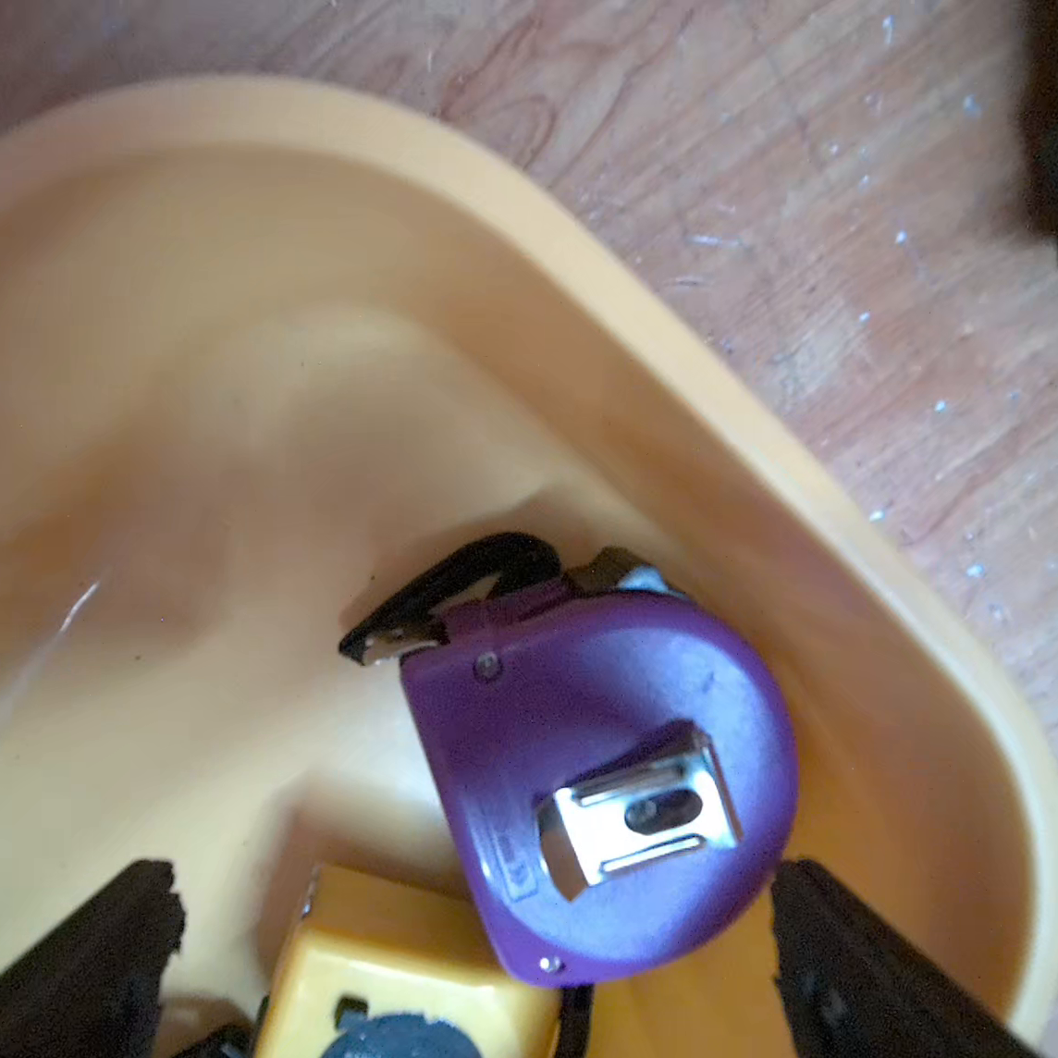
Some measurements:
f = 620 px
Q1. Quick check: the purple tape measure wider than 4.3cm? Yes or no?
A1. yes

